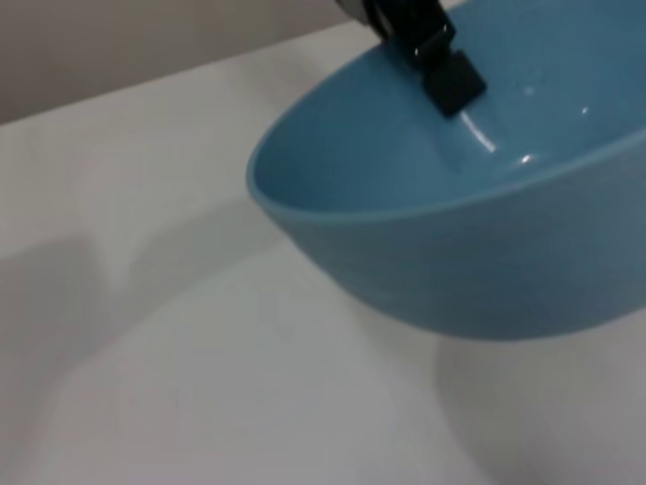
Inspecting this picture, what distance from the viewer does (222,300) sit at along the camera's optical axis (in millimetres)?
353

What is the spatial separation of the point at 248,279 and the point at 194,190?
0.112 m

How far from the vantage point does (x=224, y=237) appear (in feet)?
1.296

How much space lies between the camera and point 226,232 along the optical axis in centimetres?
39.8

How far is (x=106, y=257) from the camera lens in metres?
0.400

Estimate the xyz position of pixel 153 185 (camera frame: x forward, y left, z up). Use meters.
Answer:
(0.457, 0.131, 0.044)

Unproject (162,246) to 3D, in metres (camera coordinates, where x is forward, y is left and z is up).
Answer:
(0.400, 0.110, -0.001)

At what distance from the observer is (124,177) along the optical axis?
471 millimetres

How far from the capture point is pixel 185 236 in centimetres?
40.3

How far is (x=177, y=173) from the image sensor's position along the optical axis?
0.464 metres

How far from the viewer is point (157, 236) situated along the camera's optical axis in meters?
0.407

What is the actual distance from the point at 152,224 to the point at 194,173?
0.060 metres

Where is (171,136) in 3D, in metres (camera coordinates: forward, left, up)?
(0.505, 0.131, 0.088)

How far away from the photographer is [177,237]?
0.404m
